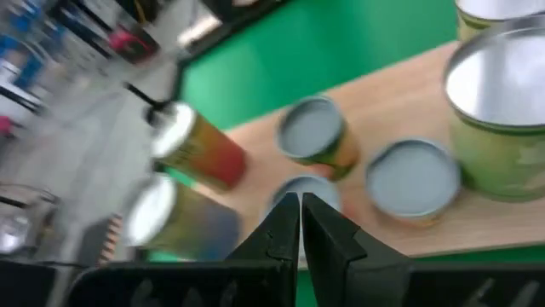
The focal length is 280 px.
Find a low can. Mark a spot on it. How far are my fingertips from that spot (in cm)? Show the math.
Where the fingertips would meet: pixel (300, 204), depth: about 11.0 cm
Low can: pixel (495, 72), depth: about 14.2 cm
Forward = object depth - fingertip depth = 14.2 - 11.0 = 3.2 cm
Right of the fingertips: about 10.4 cm
Down from the fingertips: about -6.2 cm
Total distance = sqrt(forward^2 + right^2 + down^2) = sqrt(3.2^2 + 10.4^2 + (-6.2)^2) = 12.5 cm
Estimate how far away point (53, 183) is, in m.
3.243
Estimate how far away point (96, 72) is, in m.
4.374
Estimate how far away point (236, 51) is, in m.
0.586
